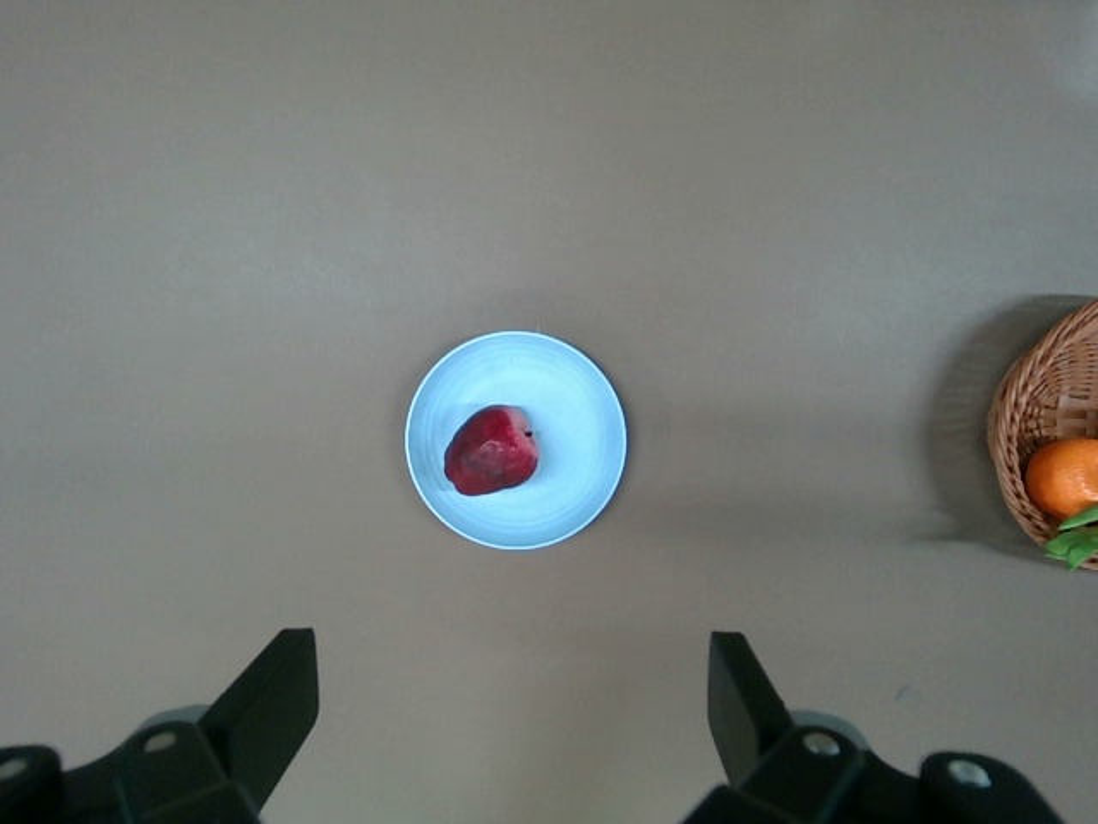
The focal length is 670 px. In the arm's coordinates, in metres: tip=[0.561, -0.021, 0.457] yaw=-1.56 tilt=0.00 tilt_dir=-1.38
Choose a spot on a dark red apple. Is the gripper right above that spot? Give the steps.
Dark red apple: pixel (493, 447)
Going straight down, the gripper lands at: (543, 443)
Offset right in the image ~ -0.041 m
Offset up in the image ~ 0.005 m
Image right, in the arm's axes = (cos(yaw), sin(yaw)) = (cos(-1.56), sin(-1.56)) = (0.011, -1.000)
Image up, in the arm's axes = (-sin(yaw), cos(yaw)) = (1.000, 0.011)
Move = offset right * image right + offset up * image up = -0.041 * (0.011, -1.000) + 0.005 * (1.000, 0.011) = (0.005, 0.041) m
Goal = tip + move = (0.561, -0.021) + (0.005, 0.041) = (0.566, 0.020) m
Distance to move = sqrt(0.005**2 + 0.041**2) = 0.041 m
Lined up (within 0.02 m)? 0.041 >= 0.02, so no
